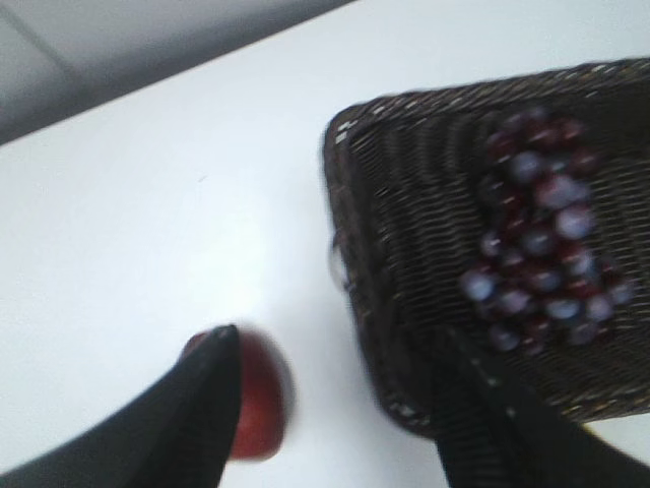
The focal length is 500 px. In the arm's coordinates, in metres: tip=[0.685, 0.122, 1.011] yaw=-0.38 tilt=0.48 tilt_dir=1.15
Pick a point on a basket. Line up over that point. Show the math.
Basket: at (402, 153)
Spot straight below the gripper: (324, 315)
Error right in the image ≈ 0.052 m
Error up in the image ≈ 0.112 m
Image right, in the arm's axes = (cos(yaw), sin(yaw)) = (cos(-0.38), sin(-0.38)) = (0.929, -0.371)
Image up, in the arm's axes = (-sin(yaw), cos(yaw)) = (0.371, 0.929)
Move = error right × image right + error up × image up = 0.052 × (0.929, -0.371) + 0.112 × (0.371, 0.929) = (0.090, 0.085) m
New position = tip + move = (0.685, 0.122) + (0.090, 0.085) = (0.775, 0.207) m
Distance to move = √(0.090² + 0.085²) = 0.124 m
Lined up to begin with (within 0.02 m)? 0.124 ≥ 0.02, so no
